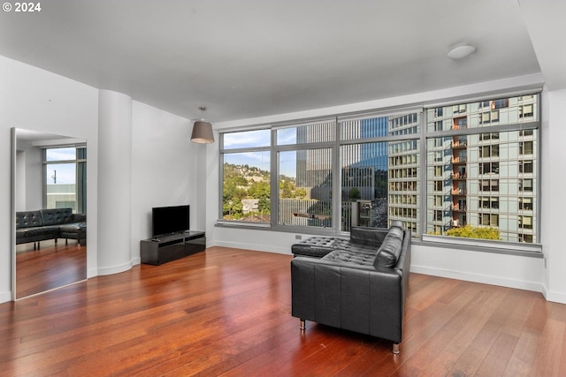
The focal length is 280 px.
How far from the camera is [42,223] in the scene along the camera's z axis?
369 centimetres

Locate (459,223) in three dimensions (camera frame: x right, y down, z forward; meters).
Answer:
(2.70, 0.54, 4.36)

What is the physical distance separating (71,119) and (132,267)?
2447 mm

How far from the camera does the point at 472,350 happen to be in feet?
7.57

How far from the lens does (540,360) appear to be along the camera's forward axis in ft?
7.18

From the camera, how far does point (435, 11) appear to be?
7.89 ft

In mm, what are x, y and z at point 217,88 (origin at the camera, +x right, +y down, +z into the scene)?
(-988, -1498, 4266)

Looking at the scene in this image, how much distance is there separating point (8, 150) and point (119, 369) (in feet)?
9.75

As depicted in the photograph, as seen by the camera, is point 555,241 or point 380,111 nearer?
point 555,241

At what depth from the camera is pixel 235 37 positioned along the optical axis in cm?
280

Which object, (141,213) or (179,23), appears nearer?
(179,23)

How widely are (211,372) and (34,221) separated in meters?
3.18

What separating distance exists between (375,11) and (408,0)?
0.26m

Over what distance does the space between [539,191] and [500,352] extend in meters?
2.58

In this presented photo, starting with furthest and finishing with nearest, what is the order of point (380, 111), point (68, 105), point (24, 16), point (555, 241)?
point (380, 111) → point (68, 105) → point (555, 241) → point (24, 16)

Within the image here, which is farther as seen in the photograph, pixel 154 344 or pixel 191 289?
pixel 191 289

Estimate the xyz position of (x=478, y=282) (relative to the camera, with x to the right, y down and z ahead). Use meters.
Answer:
(2.73, 1.32, 3.98)

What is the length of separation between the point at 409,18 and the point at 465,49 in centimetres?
94

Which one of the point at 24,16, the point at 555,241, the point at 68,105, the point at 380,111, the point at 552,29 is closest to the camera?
the point at 552,29

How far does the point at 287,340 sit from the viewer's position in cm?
246

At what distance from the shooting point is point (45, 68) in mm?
3580

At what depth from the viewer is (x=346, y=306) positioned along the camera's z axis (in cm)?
240

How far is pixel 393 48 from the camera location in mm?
3045
